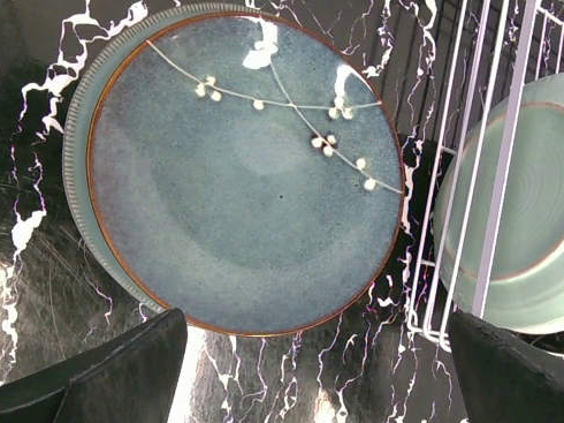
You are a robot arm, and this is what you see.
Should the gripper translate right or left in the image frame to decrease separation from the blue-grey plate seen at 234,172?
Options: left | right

left

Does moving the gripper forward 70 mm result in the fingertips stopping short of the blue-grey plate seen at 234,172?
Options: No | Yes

Yes

